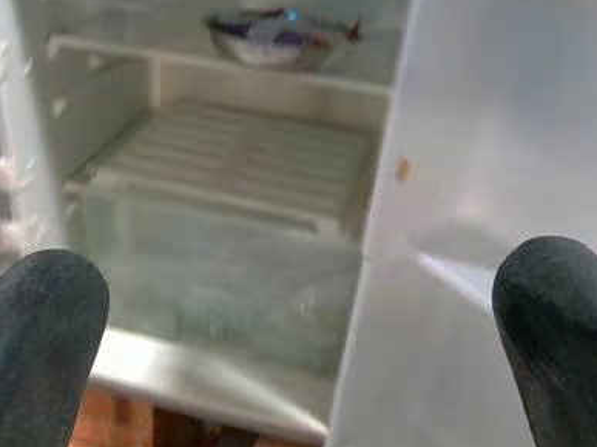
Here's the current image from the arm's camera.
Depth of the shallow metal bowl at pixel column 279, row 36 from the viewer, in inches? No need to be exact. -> 22 inches
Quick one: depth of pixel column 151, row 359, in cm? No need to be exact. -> 78 centimetres
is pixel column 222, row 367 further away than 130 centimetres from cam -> Nope
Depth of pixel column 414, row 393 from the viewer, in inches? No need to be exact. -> 18 inches
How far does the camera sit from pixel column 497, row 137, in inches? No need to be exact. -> 15 inches
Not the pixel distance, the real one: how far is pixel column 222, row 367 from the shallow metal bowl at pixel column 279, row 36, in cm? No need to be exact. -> 42 centimetres
